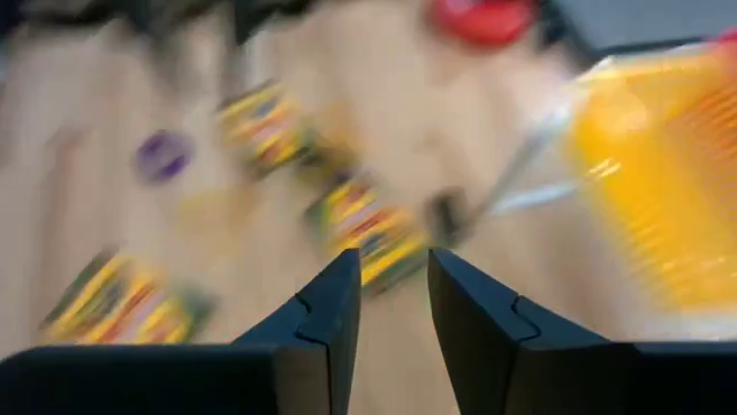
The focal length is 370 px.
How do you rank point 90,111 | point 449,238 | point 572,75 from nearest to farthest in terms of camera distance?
point 449,238
point 90,111
point 572,75

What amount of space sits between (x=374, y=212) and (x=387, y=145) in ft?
0.31

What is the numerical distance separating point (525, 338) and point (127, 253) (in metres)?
0.38

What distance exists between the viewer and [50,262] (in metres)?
0.34

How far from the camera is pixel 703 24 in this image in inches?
21.47

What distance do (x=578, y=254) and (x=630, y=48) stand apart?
33.0 centimetres

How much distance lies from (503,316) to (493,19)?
0.53 m

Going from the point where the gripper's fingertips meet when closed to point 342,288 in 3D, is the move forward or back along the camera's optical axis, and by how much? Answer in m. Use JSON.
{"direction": "back", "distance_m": 0.031}

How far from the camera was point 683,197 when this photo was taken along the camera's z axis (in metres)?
0.24

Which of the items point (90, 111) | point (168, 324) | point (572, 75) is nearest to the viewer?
point (168, 324)

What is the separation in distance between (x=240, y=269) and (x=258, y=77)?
9.52 inches

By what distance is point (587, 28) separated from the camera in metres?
0.52

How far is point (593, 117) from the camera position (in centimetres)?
24.8

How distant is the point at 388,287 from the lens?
1.140 feet

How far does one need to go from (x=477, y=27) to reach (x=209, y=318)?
0.47 meters

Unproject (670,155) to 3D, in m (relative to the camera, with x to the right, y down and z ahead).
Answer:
(0.209, -0.036, 0.255)

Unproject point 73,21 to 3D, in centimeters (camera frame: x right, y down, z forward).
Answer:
(-37.6, -23.8, 47.4)

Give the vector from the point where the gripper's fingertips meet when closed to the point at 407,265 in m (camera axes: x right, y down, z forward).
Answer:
(0.026, 0.035, 0.233)

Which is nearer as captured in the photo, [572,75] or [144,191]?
[144,191]

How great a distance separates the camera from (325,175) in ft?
1.30

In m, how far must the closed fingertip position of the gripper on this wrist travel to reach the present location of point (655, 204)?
0.22

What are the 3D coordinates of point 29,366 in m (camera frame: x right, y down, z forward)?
(-0.030, 0.014, 0.033)

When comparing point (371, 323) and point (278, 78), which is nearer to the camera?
point (371, 323)

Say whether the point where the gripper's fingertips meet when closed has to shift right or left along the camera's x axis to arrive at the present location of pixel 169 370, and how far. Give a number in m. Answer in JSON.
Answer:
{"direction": "left", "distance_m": 0.028}

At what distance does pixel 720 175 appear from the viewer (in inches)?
9.68

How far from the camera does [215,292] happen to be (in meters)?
0.34
